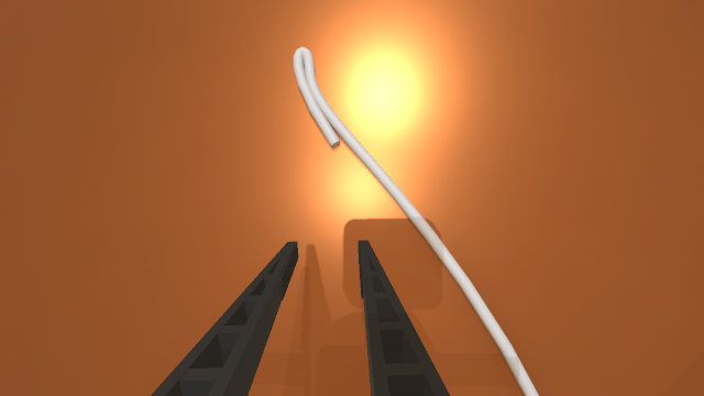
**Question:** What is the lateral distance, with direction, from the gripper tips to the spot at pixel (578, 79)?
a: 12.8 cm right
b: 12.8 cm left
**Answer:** a

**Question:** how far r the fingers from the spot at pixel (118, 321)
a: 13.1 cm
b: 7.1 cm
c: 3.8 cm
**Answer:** a

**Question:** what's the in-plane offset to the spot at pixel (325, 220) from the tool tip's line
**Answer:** 0.4 cm left, 0.2 cm up

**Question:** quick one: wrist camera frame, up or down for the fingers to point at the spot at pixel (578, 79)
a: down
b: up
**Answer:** b

